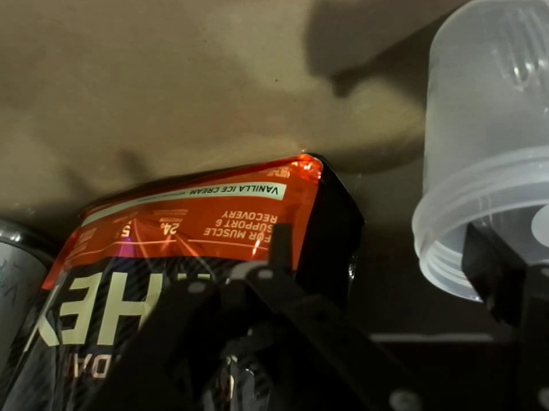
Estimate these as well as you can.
State how much farther from the camera the point at (47,150) is than the point at (22,58). No need to be exact.
Answer: Depth difference is 9 cm.
distance camera the point at (300,168)
No need to be exact.
Answer: The camera is 33 cm from the point at (300,168).
Work out how far the black whey bag at (120,273) is from the camera's viewpoint. No need to be exact.
Answer: That's 33 cm.
Let me know the depth of the point at (277,249). No need to be exact.
Answer: Maybe 14 cm.
What's the distance to the point at (44,390) from the camera position? No need to be exact.
Answer: Depth: 34 cm.
